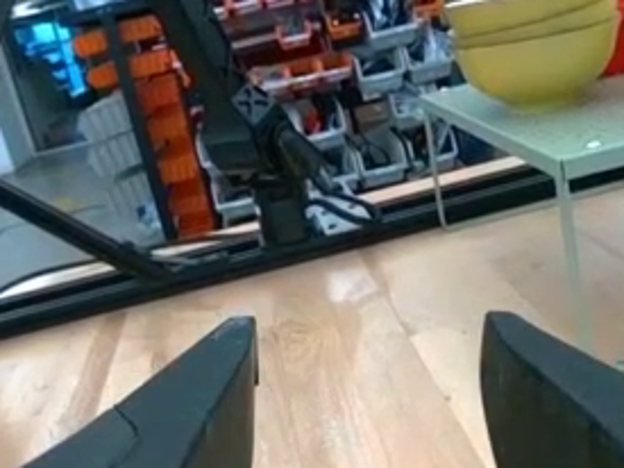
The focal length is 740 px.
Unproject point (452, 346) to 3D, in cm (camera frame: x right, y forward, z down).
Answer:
(9.7, 51.4, 7.8)

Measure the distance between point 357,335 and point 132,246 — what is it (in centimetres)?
27.2

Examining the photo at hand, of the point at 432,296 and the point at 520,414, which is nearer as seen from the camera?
the point at 520,414

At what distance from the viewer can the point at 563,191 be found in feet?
1.34

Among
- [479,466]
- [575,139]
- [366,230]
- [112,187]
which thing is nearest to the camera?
[479,466]

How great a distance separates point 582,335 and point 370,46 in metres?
1.90

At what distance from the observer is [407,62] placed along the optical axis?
2257mm

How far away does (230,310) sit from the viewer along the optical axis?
66.4cm

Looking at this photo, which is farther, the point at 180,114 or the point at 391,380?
the point at 180,114

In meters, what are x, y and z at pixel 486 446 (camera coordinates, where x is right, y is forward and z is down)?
(0.095, 0.404, 0.115)

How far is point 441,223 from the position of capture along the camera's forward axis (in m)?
0.74

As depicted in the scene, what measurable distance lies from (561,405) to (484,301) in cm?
50.2

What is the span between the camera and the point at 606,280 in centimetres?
55.2

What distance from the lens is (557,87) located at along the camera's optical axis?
1.631 ft

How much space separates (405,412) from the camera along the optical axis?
0.45 metres

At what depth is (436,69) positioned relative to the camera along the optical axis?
7.302 ft

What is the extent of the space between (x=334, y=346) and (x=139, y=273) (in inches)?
10.29

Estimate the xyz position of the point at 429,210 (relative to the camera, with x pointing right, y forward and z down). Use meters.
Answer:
(0.118, 0.743, -0.024)

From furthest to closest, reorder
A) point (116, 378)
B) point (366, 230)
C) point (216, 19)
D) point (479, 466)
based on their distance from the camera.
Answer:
point (366, 230) → point (216, 19) → point (116, 378) → point (479, 466)

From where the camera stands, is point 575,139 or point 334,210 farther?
point 334,210

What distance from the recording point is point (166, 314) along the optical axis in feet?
2.25

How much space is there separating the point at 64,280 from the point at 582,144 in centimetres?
56.6

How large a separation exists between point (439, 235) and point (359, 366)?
0.25m
